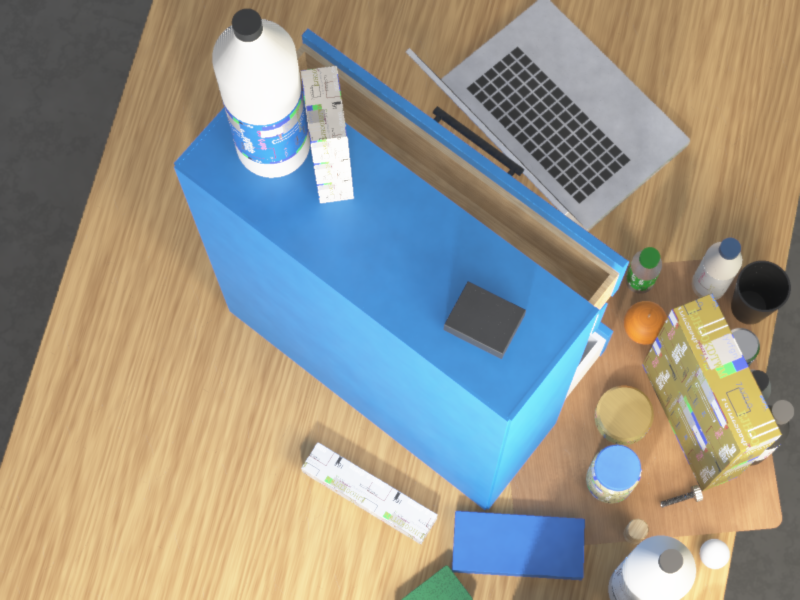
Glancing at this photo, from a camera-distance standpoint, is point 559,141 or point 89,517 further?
point 559,141

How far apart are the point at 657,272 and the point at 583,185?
20.5cm

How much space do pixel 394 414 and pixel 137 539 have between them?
445 mm

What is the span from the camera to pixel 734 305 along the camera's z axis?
7.863ft

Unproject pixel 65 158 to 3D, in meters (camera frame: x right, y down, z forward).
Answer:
(-0.719, -0.304, 3.415)

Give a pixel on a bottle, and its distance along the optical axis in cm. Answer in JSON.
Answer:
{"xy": [717, 268], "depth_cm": 231.8}

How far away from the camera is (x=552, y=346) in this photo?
180.9 centimetres

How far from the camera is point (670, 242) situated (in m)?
2.471

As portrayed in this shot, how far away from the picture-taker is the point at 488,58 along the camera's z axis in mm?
2553

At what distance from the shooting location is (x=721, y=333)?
6.958 feet

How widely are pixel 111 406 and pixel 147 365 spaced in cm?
8.2

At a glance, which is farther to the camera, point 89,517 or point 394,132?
point 89,517

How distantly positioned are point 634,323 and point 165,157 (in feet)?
2.565

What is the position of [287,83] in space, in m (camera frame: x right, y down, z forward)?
(-0.118, -0.227, 1.664)

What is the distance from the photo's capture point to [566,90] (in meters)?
2.536

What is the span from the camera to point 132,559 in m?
2.334

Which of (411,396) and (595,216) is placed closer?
(411,396)

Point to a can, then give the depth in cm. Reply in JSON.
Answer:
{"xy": [624, 415], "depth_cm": 235.5}

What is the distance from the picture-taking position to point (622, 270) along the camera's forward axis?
1.850 metres
